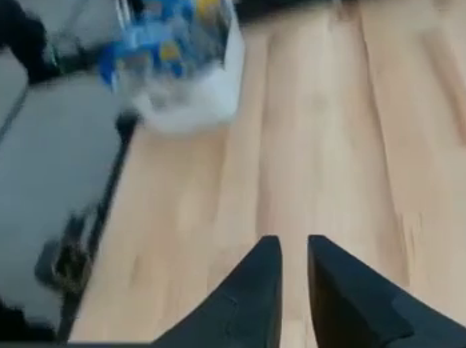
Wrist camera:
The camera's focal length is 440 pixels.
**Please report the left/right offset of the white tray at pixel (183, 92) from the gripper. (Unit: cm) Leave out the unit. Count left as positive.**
+9.8

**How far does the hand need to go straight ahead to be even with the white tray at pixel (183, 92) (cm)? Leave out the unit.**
42.8

